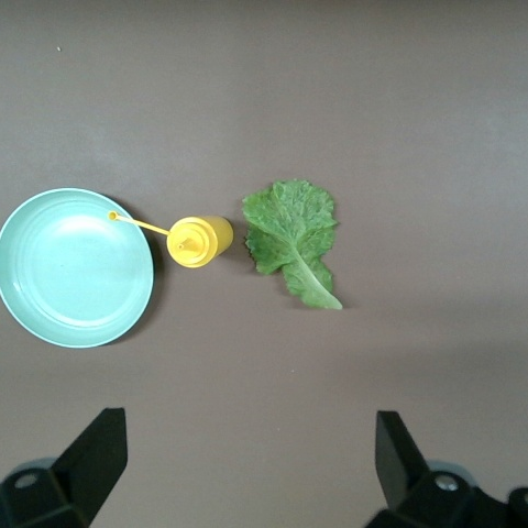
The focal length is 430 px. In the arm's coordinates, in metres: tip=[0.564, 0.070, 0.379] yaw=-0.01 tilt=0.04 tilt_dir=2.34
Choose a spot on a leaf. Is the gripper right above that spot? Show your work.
Leaf: at (288, 217)
Where the gripper would land: (280, 285)
Error right in the picture ≈ 0.011 m
Error up in the picture ≈ 0.087 m
Picture right, in the arm's axes = (cos(yaw), sin(yaw)) = (cos(-0.01), sin(-0.01)) = (1.000, -0.010)
Picture up, in the arm's axes = (-sin(yaw), cos(yaw)) = (0.010, 1.000)
Move = error right * picture right + error up * picture up = 0.011 * (1.000, -0.010) + 0.087 * (0.010, 1.000) = (0.012, 0.087) m
Target = tip + move = (0.564, 0.070) + (0.012, 0.087) = (0.576, 0.157) m
Length of the move = sqrt(0.012^2 + 0.087^2) = 0.088 m
Lined up (within 0.02 m)? 0.088 >= 0.02, so no
